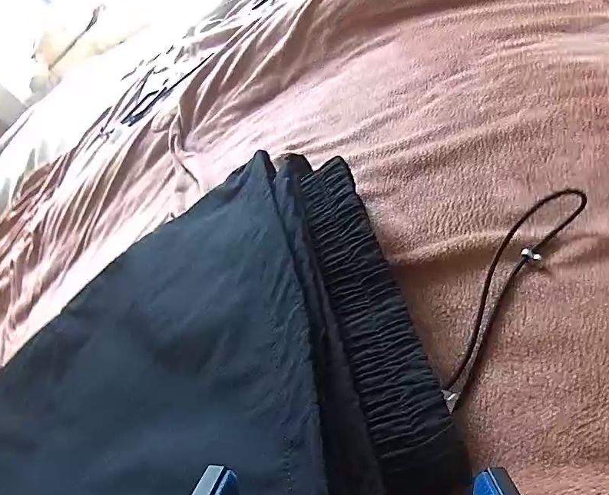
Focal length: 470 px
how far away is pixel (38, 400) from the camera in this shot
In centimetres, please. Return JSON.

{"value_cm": 32.8}

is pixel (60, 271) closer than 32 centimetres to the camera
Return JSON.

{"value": false}

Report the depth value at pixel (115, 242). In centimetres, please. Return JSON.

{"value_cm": 46.4}

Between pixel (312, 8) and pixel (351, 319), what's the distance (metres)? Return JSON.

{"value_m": 0.378}

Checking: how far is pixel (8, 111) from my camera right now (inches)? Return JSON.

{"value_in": 61.0}

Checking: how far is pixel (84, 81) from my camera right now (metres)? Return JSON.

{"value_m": 1.300}

